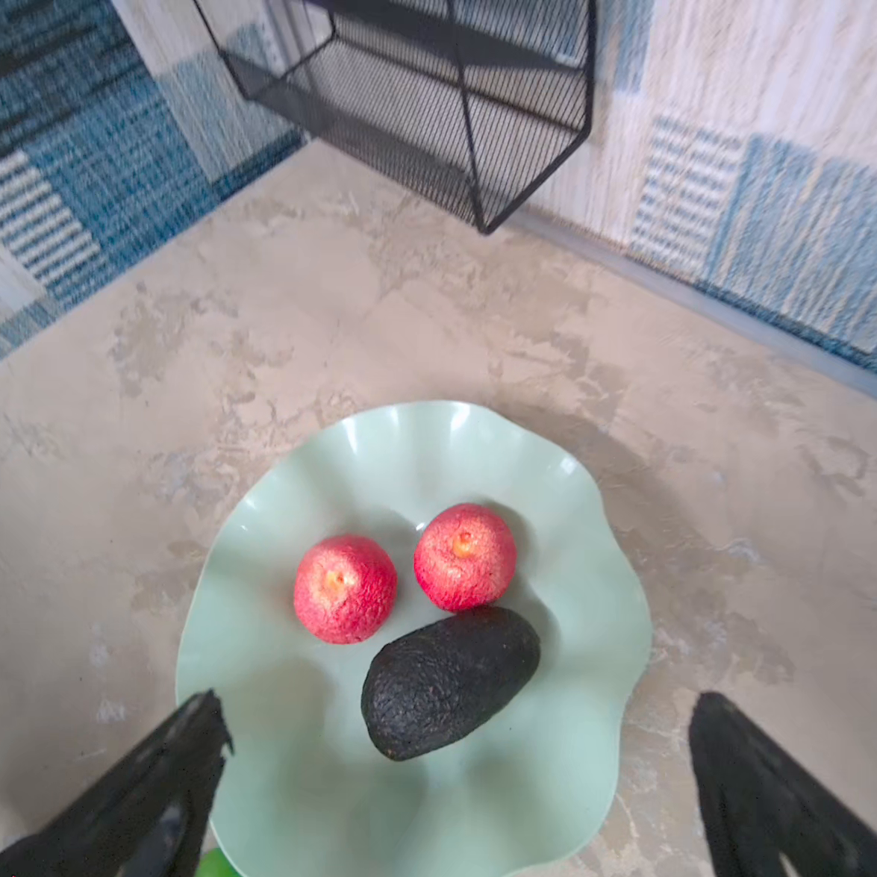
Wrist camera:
Operator: Estimate how far from the lens the pale green fruit bowl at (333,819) is. Answer in centimeters.
Robot: approx. 22.5 cm
Operator: How far do the fingertips need to slide left or right to match up with the pale green fruit bowl, in centimeters?
Robot: 5.4 cm to the left
